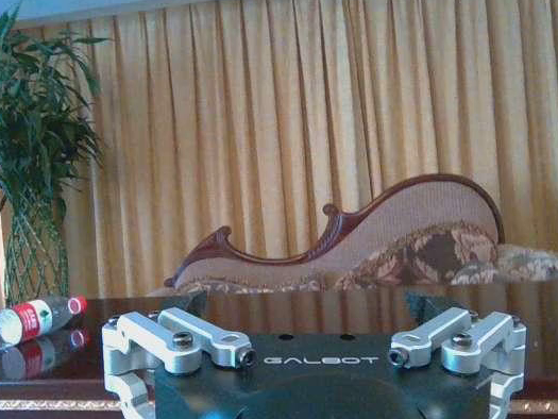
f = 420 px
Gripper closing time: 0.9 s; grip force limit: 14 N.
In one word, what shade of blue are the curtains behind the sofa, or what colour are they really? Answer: Yellow
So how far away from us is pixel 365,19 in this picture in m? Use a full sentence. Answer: From where the picture was taken, pixel 365,19 is about 2.56 m away.
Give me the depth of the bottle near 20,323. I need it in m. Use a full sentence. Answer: Measured from the camera, the bottle near 20,323 is 0.71 m away.
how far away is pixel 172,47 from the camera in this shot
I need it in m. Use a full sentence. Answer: Pixel 172,47 sits 2.75 m from the camera.
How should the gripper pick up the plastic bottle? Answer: Grip it gently around the middle so that it doesn't roll away or get crushed.
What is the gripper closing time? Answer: The gripper closing time is 0.9 s.
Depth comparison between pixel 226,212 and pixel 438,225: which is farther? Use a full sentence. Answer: Given pixel 226,212 and pixel 438,225, the farther one from the lens is pixel 226,212.
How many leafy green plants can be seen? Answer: There is one leafy green plant.
